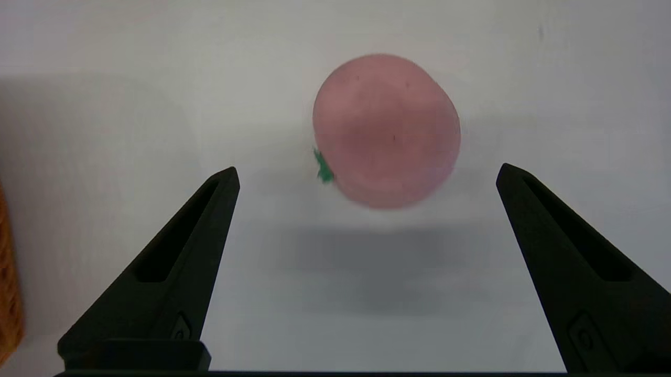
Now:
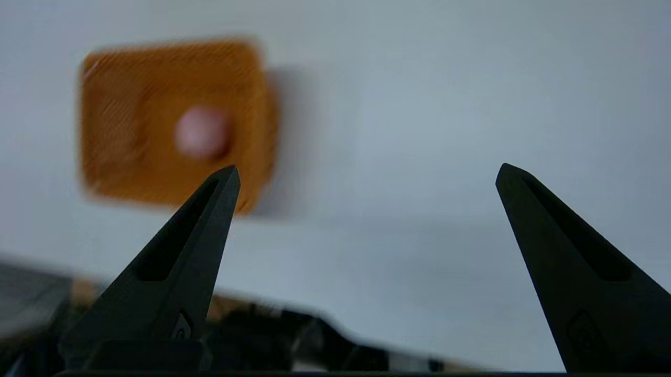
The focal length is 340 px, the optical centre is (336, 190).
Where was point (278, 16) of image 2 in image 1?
out of view
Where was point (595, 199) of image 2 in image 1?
hidden
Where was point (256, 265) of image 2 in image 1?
out of view
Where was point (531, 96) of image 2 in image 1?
[528, 128]
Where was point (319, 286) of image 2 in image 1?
out of view
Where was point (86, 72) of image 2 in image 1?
out of view
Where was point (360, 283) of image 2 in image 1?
out of view
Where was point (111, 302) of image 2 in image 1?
on the gripper
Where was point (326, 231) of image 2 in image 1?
out of view
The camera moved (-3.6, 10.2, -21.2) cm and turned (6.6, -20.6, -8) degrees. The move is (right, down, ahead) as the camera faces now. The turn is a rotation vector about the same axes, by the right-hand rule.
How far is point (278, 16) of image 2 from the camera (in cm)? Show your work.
Same point in image 1: out of view, so can't triangulate
Depth by eye ~ 45.8 cm
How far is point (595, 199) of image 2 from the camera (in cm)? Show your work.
Same point in image 1: hidden, so can't triangulate
Depth by eye ~ 33.1 cm
